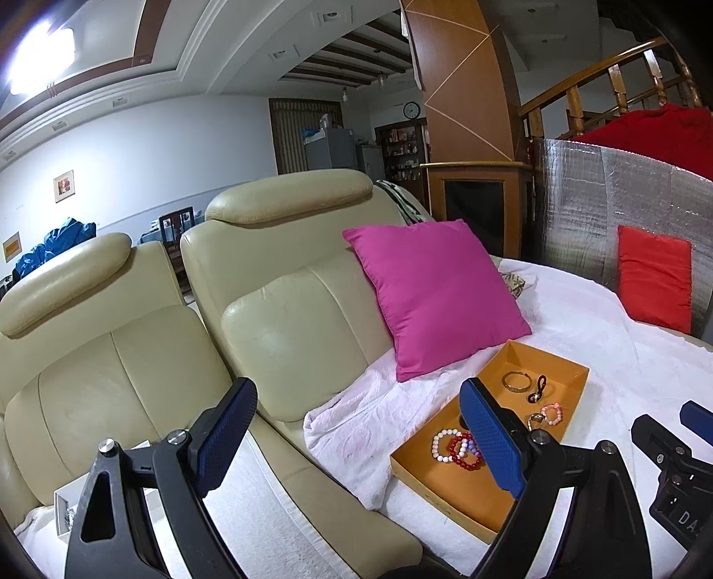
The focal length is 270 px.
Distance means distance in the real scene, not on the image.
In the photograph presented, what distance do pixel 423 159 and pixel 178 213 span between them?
4.03 metres

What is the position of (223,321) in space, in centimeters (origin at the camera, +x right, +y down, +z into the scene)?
(-28.2, 3.2, 53.6)

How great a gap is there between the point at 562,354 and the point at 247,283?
0.77 m

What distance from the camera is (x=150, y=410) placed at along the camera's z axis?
1.374 ft

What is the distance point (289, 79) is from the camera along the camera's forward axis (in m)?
2.90

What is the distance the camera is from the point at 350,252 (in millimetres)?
698

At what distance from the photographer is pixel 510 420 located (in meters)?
0.08

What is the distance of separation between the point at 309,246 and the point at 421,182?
4.52m

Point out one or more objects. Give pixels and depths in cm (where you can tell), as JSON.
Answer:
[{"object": "gold bangle", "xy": [517, 381]}, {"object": "orange tray", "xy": [575, 388], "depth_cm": 40.4}, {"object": "beige leather sofa", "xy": [285, 321], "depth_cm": 55.7}, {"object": "pink bead bracelet", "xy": [553, 412]}]

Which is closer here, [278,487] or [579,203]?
[278,487]

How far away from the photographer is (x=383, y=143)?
4.70 meters

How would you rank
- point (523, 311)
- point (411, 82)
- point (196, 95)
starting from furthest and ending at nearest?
point (411, 82), point (196, 95), point (523, 311)

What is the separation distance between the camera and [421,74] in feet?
2.81

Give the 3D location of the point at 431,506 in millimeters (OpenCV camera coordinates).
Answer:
(114, 302, 322)

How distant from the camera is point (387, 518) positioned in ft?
1.09

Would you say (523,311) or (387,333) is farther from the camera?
(523,311)

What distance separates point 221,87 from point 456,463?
14.598 feet

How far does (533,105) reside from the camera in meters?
0.78
